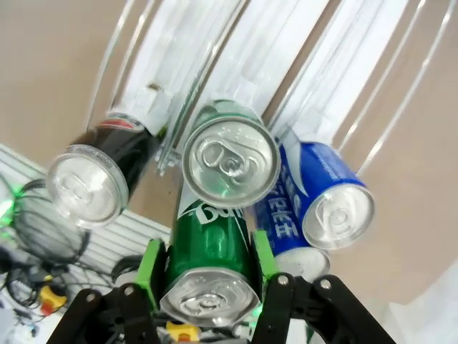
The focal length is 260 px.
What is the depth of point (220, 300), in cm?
11.5
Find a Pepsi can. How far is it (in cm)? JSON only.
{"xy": [298, 259], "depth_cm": 16.9}
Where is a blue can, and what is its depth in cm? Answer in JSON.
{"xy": [333, 203], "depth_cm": 14.7}
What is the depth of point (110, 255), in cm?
56.0
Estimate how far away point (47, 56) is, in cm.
22.2
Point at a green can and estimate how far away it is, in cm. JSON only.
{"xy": [210, 293], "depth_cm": 11.2}
